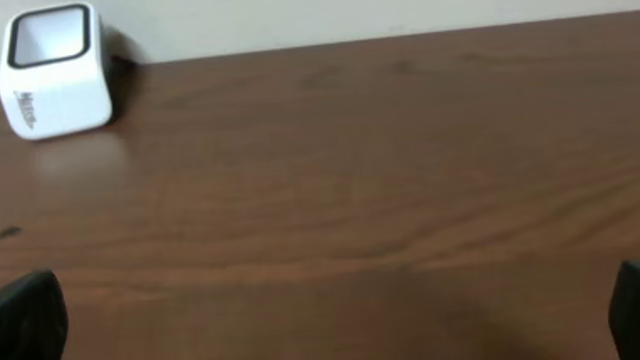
State the distance between the gripper fingertips and the scanner. [cm] Tell me briefly.

44.7 cm, roughly.

